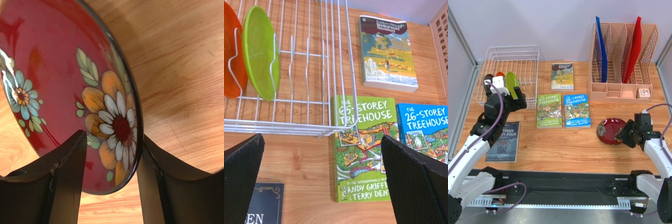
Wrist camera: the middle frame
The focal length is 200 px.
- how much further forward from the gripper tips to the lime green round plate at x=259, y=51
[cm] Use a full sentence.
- For the fingertips to be even with the lime green round plate at x=259, y=51, the arm must advance 18.4 cm.
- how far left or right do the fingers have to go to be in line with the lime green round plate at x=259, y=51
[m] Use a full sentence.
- For the fingers to line up with the lime green round plate at x=259, y=51, the hand should shift 0.097 m to the left.
